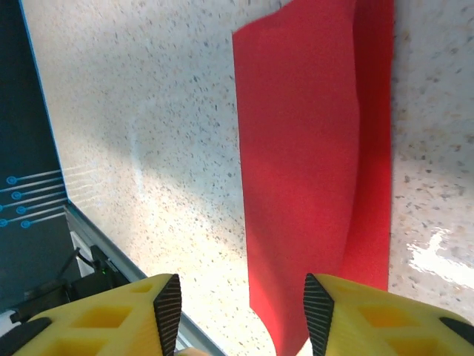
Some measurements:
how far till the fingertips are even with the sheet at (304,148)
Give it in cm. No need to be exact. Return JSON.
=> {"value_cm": 8}
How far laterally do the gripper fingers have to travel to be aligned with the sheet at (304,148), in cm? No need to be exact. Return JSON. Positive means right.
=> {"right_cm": 3}
